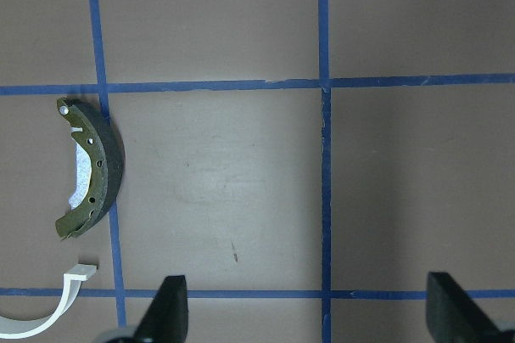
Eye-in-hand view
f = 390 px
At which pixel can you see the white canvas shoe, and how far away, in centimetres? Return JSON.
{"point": null, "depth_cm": null}

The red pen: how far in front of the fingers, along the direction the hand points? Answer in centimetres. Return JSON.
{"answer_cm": null}

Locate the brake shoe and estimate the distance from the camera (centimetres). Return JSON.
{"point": [90, 170], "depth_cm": 42.8}

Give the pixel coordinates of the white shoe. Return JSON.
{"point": null}

